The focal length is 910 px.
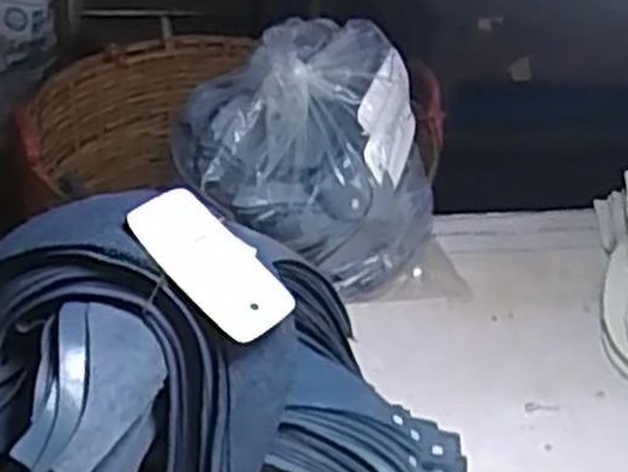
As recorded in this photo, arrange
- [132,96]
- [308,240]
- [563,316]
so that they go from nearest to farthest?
[308,240] < [563,316] < [132,96]

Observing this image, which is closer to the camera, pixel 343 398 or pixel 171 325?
pixel 171 325

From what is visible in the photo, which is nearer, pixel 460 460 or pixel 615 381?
pixel 460 460

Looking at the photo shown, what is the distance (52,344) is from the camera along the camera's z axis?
537 mm

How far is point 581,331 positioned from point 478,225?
171 mm

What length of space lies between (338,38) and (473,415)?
33.1cm

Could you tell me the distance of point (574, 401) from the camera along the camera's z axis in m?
0.749

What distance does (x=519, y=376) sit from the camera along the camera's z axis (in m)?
0.763

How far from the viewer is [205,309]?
52.0cm

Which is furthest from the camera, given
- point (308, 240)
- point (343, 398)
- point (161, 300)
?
point (308, 240)

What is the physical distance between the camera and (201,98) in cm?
78.5

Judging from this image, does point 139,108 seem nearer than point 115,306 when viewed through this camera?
No

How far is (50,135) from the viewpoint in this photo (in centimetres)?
188.7

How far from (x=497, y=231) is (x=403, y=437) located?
0.383 m

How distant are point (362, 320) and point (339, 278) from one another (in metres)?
0.046

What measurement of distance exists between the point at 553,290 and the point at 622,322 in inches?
3.57

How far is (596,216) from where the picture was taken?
96.1 centimetres

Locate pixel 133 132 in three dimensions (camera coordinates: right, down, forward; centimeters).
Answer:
(-38.4, -22.1, 193.0)

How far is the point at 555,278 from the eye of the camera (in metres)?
0.885

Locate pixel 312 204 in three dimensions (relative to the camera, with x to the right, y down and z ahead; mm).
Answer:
(-1, -25, 713)

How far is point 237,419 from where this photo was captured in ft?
1.782

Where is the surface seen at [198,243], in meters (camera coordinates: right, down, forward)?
(-0.068, 0.005, 0.534)

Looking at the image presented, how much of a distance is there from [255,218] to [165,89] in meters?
1.278
